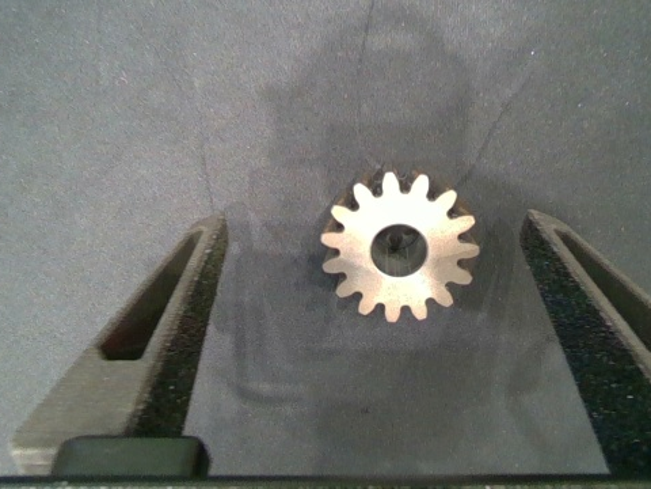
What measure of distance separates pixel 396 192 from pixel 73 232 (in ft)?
0.38

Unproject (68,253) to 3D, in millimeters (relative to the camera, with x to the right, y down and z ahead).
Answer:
(-92, 3, 159)

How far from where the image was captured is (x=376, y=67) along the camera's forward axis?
12.7 cm

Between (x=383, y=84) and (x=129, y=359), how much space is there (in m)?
0.10

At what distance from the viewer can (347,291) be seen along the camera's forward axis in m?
0.12

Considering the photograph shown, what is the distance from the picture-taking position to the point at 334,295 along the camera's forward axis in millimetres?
151

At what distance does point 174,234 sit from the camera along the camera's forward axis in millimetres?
151

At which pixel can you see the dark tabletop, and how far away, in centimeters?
(56,122), 14.4 centimeters

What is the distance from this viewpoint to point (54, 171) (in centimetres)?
15.0

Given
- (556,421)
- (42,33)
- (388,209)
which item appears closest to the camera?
(388,209)

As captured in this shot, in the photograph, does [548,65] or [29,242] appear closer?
[548,65]

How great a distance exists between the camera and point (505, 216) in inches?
5.32

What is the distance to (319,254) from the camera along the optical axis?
0.15m

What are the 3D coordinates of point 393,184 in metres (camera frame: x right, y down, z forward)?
(0.018, -0.015, 0.112)

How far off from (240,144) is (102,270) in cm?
7.0

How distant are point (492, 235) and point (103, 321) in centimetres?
14.2

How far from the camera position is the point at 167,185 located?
0.480 ft
